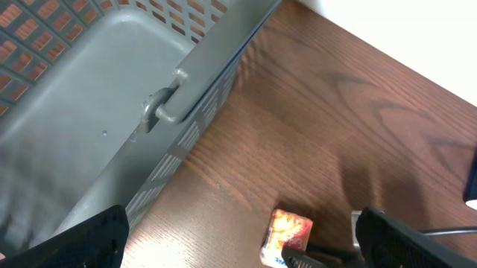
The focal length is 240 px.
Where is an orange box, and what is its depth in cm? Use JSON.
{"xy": [291, 226], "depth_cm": 32.9}
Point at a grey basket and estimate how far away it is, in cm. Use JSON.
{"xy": [115, 89], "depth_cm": 37.6}
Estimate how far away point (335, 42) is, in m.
0.424
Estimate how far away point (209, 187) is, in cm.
36.3
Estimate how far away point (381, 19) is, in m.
0.375
